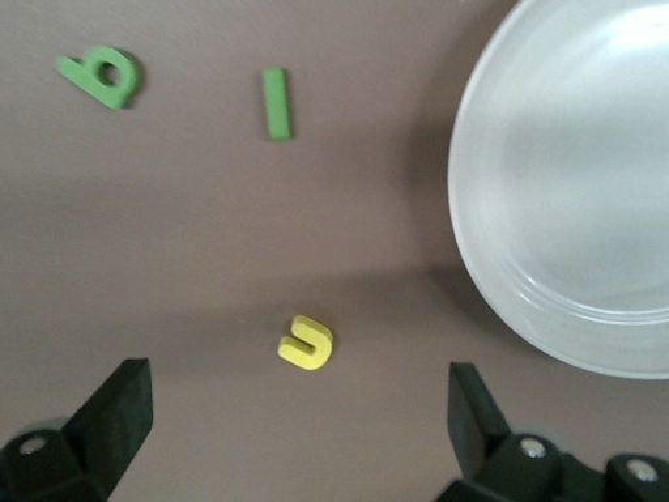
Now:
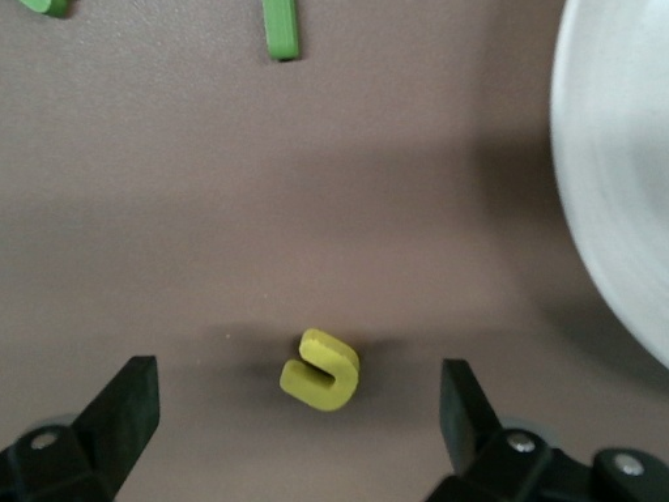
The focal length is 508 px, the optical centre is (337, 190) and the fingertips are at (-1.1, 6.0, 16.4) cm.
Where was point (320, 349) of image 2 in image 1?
[306, 329]
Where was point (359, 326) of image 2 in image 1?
[328, 300]
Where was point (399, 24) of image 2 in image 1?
[358, 116]
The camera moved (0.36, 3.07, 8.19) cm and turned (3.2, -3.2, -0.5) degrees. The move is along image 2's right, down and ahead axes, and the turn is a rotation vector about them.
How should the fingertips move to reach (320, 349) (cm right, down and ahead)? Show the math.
Match in image 1: (306, 329)
Lens distortion: small
With the camera's turn undone = (306, 329) rotated by (-3.2, 3.2, 0.5) degrees = (333, 360)
Parallax in x = 333 − 320 = 13 px
Pixels from centre = 333 − 337 = -4 px
Depth = (focal length × move right − pixels from centre × move ahead) / parallax = (508 × 0.36 − (-4) × 8.19) / 13 = (182.88 − (-32.76)) / 13 = 215.64 / 13 = 16.6 cm
Right of the camera = (x − centre x) × depth / focal length = (320 − 337) × 16.6 / 508 = -0.6 cm
Down from the camera = (y − centre y) × depth / focal length = (349 − 190) × 16.6 / 508 = 5.2 cm
From the fingertips = (right, down, depth) − fingertips = (-0.6, 5.2, 16.6) − (-1.1, 6.0, 16.4) = (0.5, -0.8, 0.2) cm
Is that point where the fingertips would close? yes
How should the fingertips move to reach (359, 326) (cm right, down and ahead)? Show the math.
Match in image 1: (328, 300)
Lens distortion: small
With the camera's turn undone = (328, 300) rotated by (-3.2, 3.2, 0.5) degrees = (355, 330)
Parallax in x = 355 − 359 = -4 px, too small to triangulate
Estimated depth ≈ 17.4 cm
Right of the camera = (x − centre x) × depth / focal length = (359 − 337) × 17.4 / 508 = 0.8 cm
Down from the camera = (y − centre y) × depth / focal length = (326 − 190) × 17.4 / 508 = 4.7 cm
From the fingertips = (right, down, depth) − fingertips = (0.8, 4.7, 17.4) − (-1.1, 6.0, 16.4) = (1.9, -1.3, 1.0) cm
Is that point where the fingertips would close? maybe
